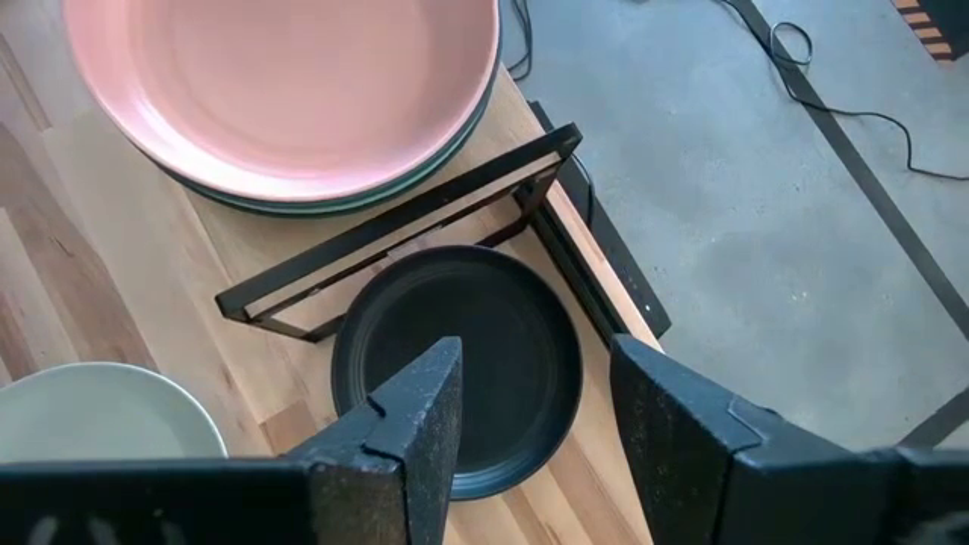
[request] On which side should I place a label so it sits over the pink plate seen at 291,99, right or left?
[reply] left
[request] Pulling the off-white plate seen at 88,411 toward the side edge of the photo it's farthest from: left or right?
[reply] right
